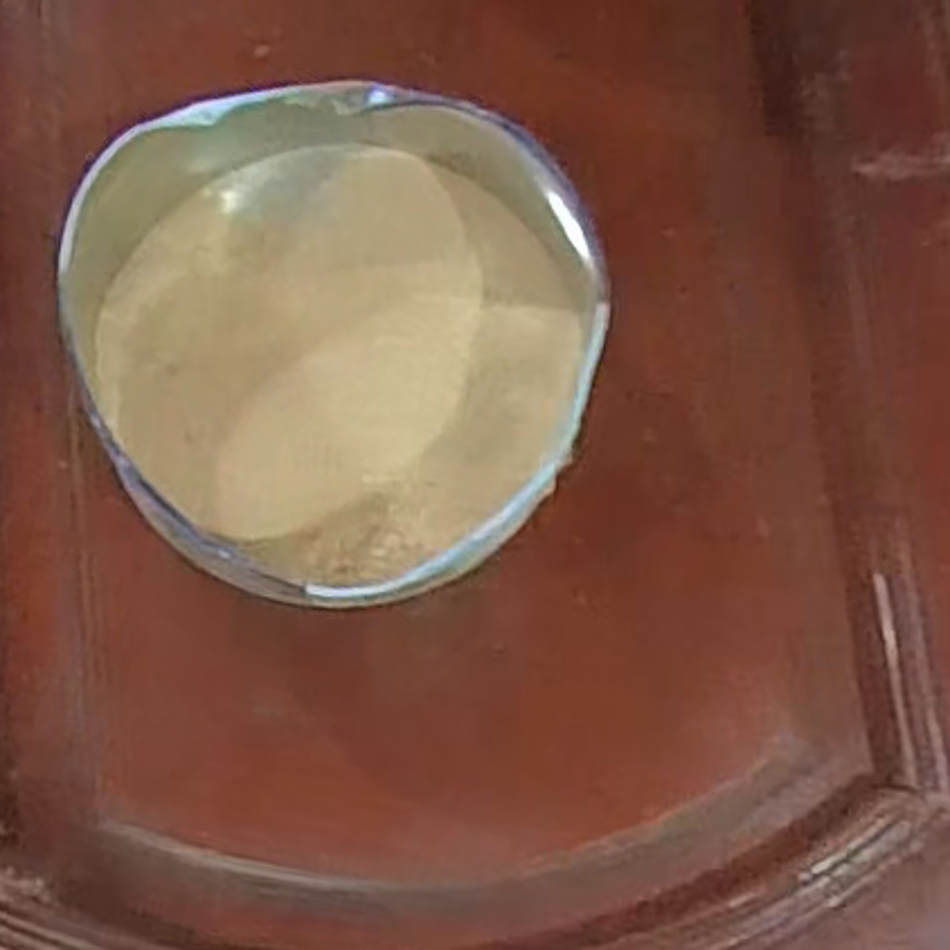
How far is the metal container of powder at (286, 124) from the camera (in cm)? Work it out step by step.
Edge pixels: (58, 322), (609, 322)
True span: about 16.3 cm
Span in pixels = 609 - 58 = 551 px
Focal length: about 1320 px
Depth = focal length * true span / span in pixels = 1320 * 16.3 / 551 = 39.0 cm
